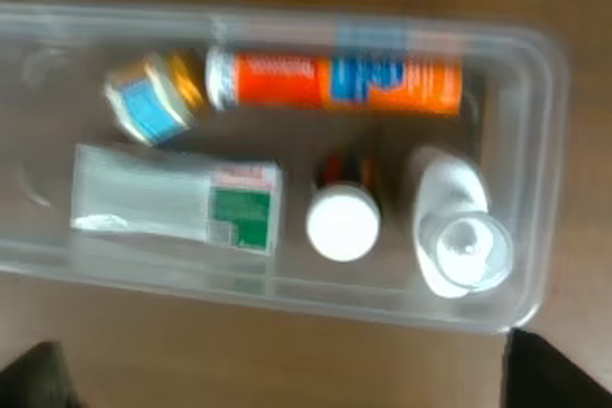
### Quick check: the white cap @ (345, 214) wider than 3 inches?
Nope

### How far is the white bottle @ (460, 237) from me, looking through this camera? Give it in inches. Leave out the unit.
9.7

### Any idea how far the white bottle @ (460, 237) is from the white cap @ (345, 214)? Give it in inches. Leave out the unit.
1.8

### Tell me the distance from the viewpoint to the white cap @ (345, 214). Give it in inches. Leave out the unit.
10.2

